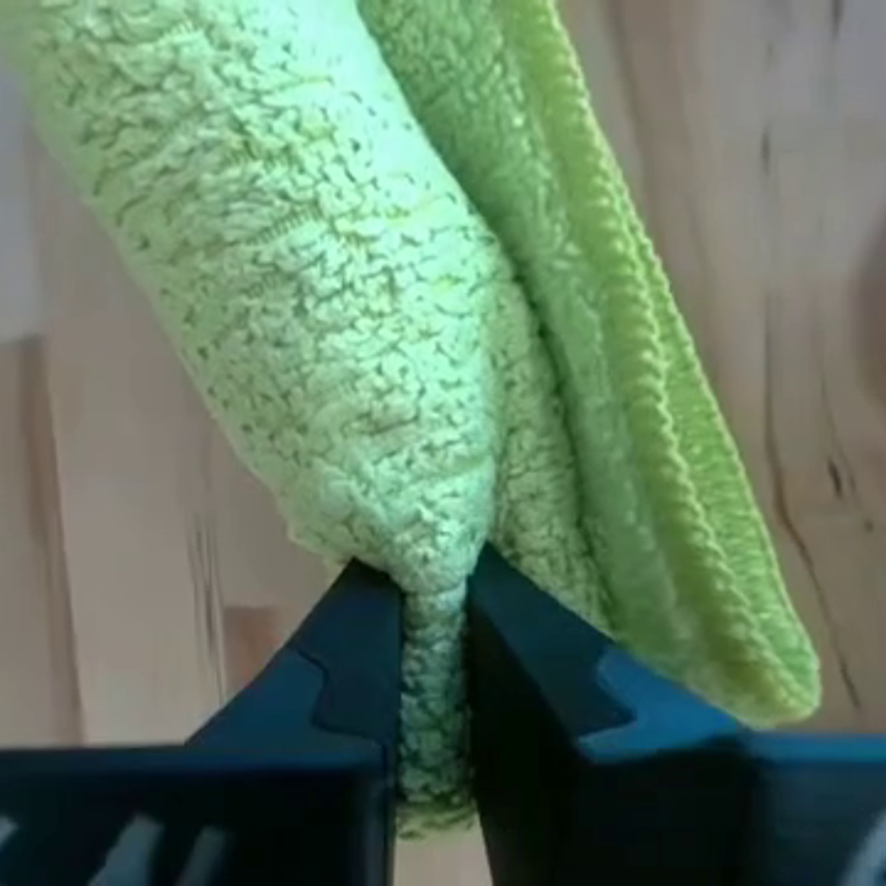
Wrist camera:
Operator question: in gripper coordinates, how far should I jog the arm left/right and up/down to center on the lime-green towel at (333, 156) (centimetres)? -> Shift 1.2 centimetres to the left and 5.5 centimetres up.
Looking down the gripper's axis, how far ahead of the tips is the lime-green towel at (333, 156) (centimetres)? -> Roughly 0.5 centimetres ahead of the tips.
